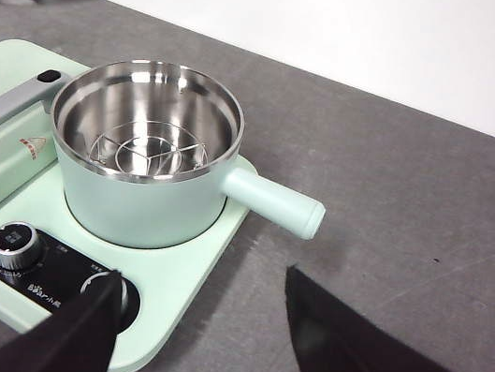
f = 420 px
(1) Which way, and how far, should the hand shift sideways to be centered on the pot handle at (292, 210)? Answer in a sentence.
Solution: The left/right gap between the gripper fingers and the pot handle at (292, 210) measures 68 millimetres right.
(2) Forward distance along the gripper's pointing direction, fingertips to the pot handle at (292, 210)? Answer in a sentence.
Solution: Looking down the gripper's axis, the fingertips are behind the pot handle at (292, 210) by 187 millimetres.
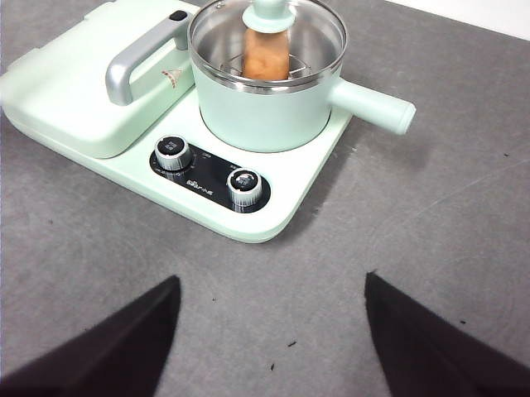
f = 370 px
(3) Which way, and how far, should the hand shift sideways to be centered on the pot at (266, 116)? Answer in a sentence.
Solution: The left/right gap between the gripper fingers and the pot measures 5 millimetres left.
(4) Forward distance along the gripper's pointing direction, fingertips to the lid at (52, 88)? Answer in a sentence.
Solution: Looking down the gripper's axis, the fingertips are behind the lid at (52, 88) by 306 millimetres.
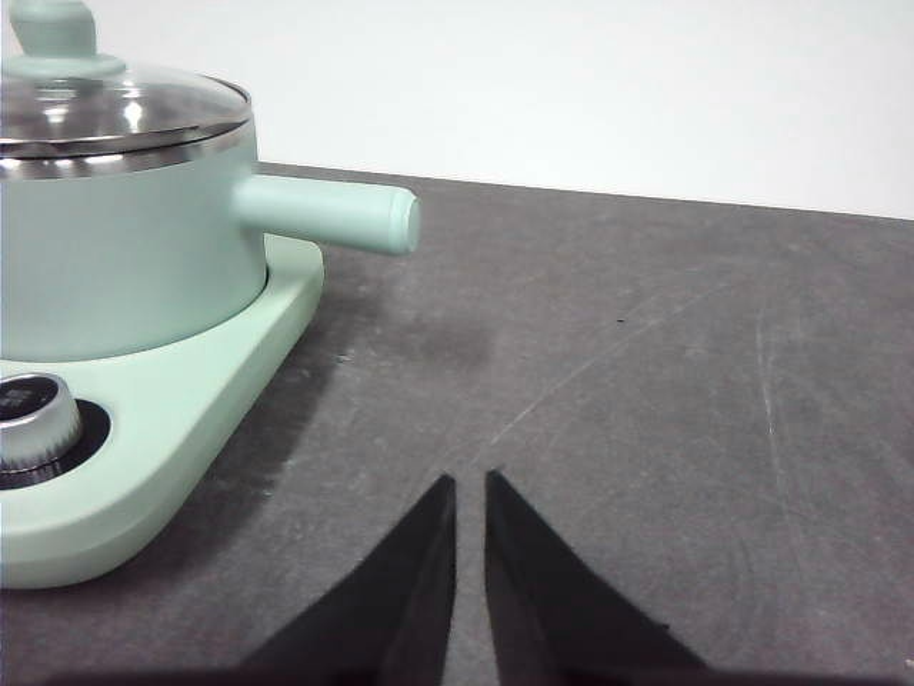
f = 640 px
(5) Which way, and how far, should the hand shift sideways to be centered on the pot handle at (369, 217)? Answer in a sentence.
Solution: The left/right gap between the gripper fingers and the pot handle at (369, 217) measures 45 millimetres left.
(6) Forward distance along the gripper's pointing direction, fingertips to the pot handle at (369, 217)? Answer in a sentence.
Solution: Looking down the gripper's axis, the fingertips are behind the pot handle at (369, 217) by 185 millimetres.
